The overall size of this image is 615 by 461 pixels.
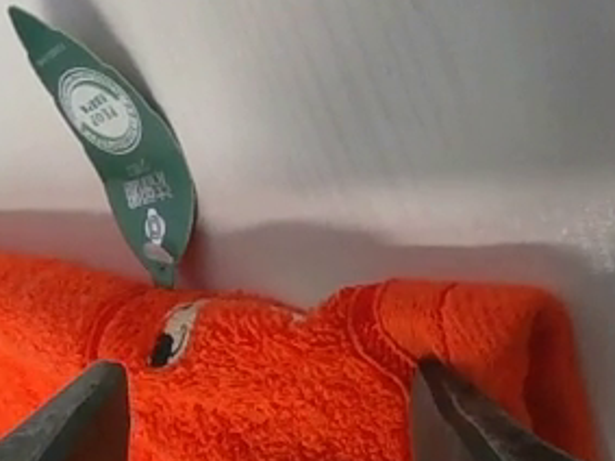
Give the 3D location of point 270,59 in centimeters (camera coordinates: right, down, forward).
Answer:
(-0.6, -2.5, 14.2)

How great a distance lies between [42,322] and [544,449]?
0.15 metres

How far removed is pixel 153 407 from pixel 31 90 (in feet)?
0.26

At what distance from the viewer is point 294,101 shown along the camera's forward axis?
142 mm

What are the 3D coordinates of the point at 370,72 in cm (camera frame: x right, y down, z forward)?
(0.8, -2.1, 12.7)

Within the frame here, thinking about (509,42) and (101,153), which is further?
(101,153)

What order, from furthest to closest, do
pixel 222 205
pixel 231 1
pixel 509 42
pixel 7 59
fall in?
pixel 7 59 > pixel 222 205 > pixel 231 1 > pixel 509 42

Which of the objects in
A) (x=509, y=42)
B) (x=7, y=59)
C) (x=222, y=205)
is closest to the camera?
(x=509, y=42)

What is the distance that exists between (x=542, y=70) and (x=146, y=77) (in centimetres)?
8.6

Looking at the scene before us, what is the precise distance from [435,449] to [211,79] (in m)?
0.07

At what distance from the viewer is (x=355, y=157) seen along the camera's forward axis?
0.451ft

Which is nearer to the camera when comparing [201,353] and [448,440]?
[448,440]

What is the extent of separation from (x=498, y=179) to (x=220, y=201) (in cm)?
6.7

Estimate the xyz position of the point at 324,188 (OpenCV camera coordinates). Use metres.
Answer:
(0.003, -0.006, 0.146)

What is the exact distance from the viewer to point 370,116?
0.13m

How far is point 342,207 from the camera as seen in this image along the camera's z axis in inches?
5.70

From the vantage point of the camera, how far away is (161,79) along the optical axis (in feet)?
0.55

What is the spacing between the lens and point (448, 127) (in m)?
0.12

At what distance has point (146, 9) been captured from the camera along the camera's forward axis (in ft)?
0.53

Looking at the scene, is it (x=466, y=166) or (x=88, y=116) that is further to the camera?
(x=88, y=116)

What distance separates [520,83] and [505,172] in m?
0.01

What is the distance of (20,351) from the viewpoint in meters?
0.24

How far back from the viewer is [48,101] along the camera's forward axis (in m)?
0.21
